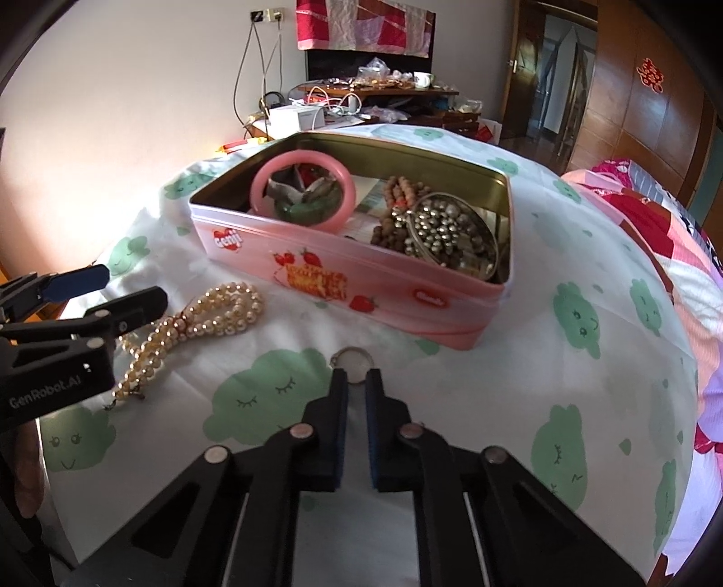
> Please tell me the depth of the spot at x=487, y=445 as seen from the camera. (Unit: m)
0.104 metres
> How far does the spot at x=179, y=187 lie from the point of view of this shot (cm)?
22.6 centimetres
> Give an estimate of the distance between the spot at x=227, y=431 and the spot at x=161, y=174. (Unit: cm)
146.2 centimetres
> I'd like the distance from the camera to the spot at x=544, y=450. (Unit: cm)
9.7 centimetres
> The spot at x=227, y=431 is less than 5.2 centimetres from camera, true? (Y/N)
N
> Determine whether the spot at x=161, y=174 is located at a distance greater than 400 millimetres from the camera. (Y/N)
Y
